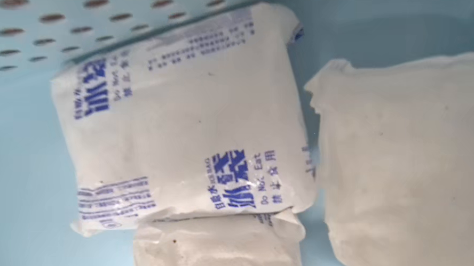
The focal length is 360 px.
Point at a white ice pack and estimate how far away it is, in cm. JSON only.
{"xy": [180, 115], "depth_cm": 12.7}
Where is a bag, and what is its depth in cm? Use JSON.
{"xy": [433, 128], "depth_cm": 11.5}
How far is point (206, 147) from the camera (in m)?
0.126
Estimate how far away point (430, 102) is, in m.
0.115
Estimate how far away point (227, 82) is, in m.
0.123
